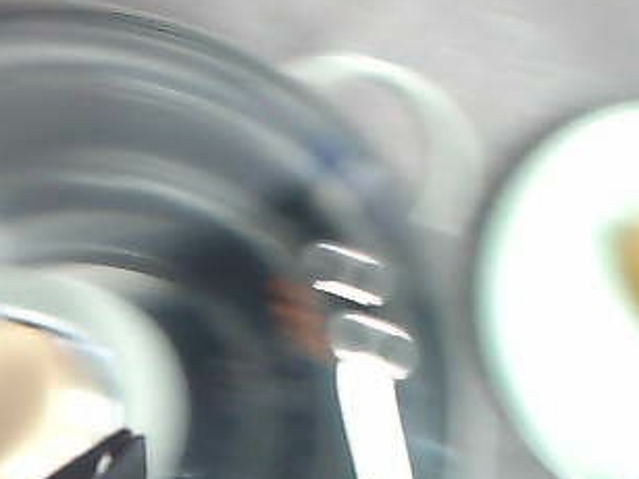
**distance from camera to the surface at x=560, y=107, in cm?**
Estimated at 46.3 centimetres.

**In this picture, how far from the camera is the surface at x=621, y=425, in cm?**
It's roughly 43.0 centimetres from the lens.

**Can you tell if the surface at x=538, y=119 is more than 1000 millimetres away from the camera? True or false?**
false

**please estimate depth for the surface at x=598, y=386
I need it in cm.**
Estimated at 43.3 centimetres.

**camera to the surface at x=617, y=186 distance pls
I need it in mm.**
It's roughly 457 millimetres from the lens.

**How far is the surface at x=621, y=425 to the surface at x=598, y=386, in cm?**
I'd say 2.1 centimetres.

